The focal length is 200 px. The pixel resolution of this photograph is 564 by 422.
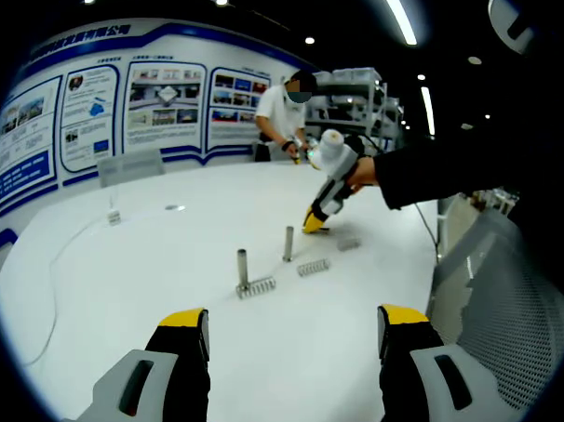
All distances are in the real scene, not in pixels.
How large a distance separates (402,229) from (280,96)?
1314 millimetres

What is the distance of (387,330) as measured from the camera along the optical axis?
73 millimetres

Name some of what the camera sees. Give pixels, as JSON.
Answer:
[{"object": "wall panels", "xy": [78, 111]}]

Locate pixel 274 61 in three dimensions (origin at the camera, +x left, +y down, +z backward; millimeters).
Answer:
(141, -2214, -2310)

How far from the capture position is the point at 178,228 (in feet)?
1.27

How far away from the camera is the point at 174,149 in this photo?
1.89 metres

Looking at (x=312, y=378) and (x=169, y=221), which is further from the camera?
(x=169, y=221)

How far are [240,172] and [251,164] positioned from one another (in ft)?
1.03

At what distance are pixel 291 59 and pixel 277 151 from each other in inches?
86.54

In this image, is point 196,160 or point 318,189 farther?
point 196,160

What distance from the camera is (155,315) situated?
0.18 m

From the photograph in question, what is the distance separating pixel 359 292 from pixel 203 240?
286mm

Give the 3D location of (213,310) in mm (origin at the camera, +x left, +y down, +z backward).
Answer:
(82, 118, -203)

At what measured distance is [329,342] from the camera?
0.17 m

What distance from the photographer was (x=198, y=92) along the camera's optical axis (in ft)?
5.96

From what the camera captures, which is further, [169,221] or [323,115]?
[323,115]

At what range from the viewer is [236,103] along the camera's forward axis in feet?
7.28

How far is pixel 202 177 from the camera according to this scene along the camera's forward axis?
87.1 cm
